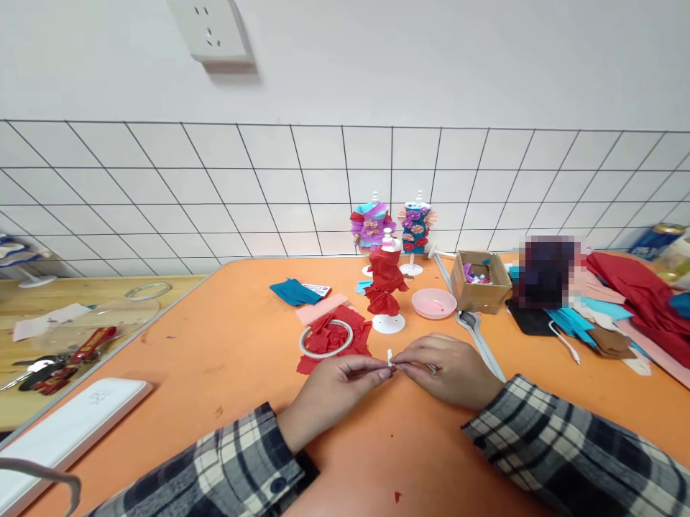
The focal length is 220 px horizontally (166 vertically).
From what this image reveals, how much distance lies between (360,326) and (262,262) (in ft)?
1.223

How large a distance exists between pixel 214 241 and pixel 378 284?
558 mm

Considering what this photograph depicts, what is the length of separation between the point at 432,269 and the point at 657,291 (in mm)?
423

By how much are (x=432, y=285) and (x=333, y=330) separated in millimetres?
261

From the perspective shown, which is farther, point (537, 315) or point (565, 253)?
point (537, 315)

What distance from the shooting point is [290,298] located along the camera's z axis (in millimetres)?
509

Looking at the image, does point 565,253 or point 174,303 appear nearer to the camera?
point 565,253

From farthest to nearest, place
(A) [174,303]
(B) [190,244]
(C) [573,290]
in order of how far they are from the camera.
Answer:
(B) [190,244], (A) [174,303], (C) [573,290]

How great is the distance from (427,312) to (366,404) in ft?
0.711

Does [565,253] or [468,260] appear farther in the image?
[468,260]

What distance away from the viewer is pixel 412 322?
1.334 ft

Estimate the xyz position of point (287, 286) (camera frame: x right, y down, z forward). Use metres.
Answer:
(-0.122, 0.084, 0.534)

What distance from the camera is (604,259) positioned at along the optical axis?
0.389 m

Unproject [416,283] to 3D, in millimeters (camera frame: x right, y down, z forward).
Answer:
(174, 80, 520)

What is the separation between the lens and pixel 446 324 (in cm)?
39.0

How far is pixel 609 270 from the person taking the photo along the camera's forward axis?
0.362 m

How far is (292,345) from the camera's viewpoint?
404mm

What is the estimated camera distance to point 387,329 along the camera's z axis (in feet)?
1.320

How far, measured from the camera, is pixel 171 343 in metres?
0.452

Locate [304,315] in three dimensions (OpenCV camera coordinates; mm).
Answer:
(-76, 149, 467)

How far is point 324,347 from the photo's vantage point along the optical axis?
374mm

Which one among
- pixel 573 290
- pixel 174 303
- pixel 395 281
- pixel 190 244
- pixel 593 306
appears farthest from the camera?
pixel 190 244

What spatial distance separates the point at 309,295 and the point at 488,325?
1.239 ft
